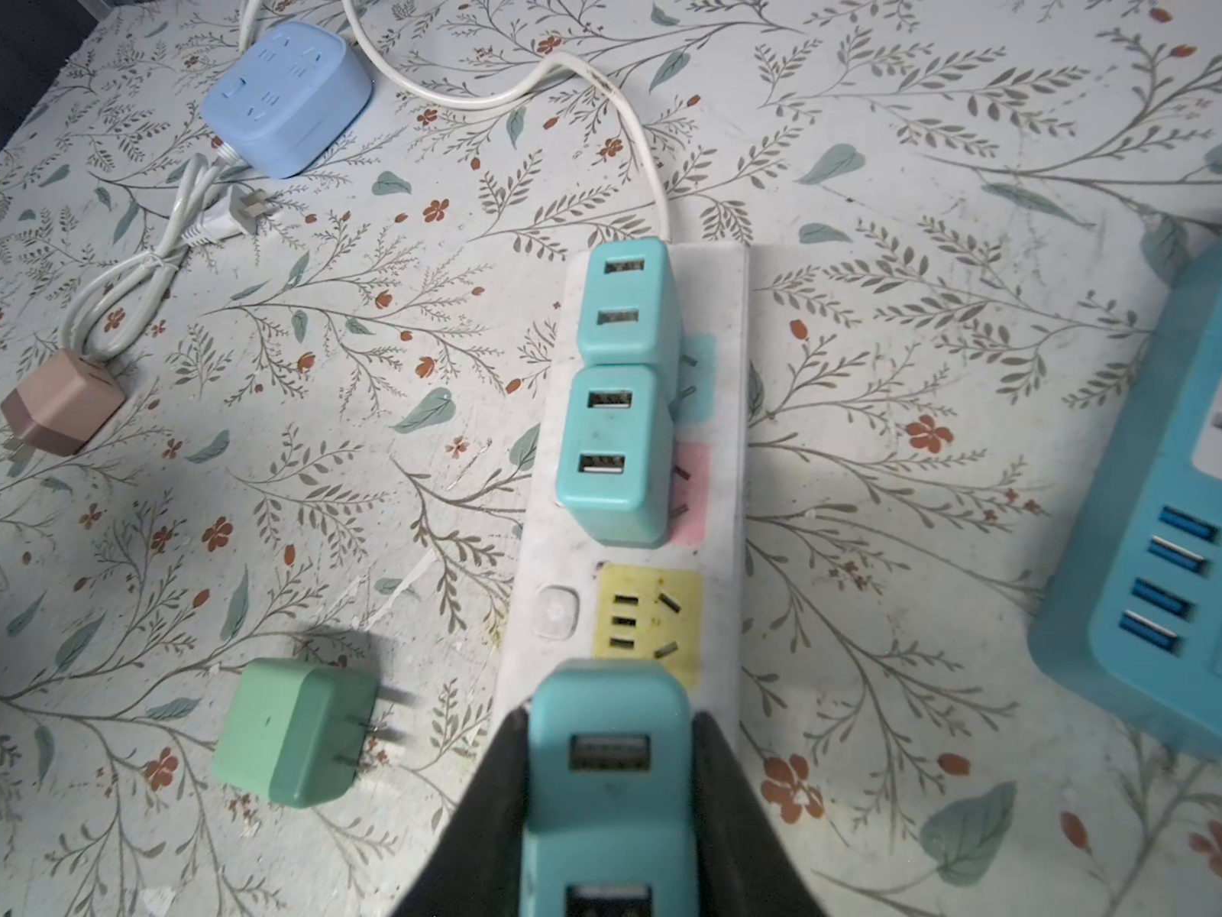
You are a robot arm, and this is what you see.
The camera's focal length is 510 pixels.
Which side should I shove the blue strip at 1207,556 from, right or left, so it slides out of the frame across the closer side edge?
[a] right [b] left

b

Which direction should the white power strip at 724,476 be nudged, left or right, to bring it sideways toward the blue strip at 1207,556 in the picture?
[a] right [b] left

a

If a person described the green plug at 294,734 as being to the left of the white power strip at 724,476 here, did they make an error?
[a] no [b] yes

a

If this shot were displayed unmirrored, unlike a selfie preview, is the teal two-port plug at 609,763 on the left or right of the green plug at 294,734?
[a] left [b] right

b

